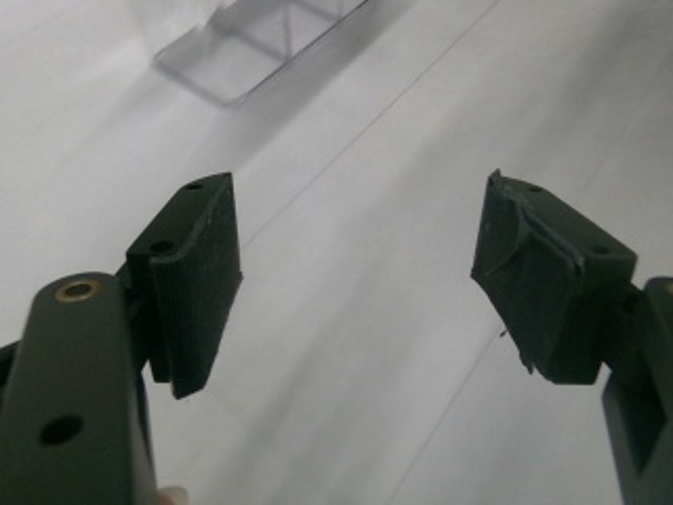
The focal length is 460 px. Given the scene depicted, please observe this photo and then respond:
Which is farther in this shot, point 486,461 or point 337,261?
point 337,261

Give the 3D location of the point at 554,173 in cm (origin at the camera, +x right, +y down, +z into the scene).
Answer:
(9.2, -3.3, 19.4)

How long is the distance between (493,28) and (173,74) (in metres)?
0.168

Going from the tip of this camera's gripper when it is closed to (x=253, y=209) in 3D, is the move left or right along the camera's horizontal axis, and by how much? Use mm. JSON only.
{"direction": "left", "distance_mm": 37}

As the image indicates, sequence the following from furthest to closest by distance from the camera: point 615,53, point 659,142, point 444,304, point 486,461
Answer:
point 615,53 → point 659,142 → point 444,304 → point 486,461

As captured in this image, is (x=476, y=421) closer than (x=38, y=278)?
Yes

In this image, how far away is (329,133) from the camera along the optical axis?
0.674ft

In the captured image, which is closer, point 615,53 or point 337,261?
point 337,261

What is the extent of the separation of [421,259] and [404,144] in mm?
58

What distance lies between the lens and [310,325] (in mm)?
162

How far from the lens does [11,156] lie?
19.7 cm

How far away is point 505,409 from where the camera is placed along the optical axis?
0.485 ft

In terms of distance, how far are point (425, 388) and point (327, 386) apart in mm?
33

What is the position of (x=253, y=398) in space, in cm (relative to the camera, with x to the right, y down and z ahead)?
(-2.7, 4.8, 14.8)

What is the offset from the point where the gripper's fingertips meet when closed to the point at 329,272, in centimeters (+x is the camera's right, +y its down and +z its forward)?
(-0.6, 1.2, 6.4)

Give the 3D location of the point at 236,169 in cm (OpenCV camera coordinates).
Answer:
(-4.3, -3.6, 19.6)

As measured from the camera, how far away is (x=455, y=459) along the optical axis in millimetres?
140

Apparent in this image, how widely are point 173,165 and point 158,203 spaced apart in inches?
0.78

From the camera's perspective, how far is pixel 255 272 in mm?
171

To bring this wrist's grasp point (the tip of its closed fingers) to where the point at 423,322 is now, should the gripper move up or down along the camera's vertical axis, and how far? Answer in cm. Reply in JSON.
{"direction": "down", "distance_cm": 2.9}

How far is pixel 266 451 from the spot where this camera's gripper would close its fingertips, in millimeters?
78

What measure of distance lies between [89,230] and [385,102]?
14.1 cm

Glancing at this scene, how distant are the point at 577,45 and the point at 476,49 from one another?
0.175 ft

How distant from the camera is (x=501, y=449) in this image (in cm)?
14.2

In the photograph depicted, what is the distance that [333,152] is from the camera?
200 mm

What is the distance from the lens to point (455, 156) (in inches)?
7.81

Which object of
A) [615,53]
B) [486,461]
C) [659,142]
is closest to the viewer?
[486,461]
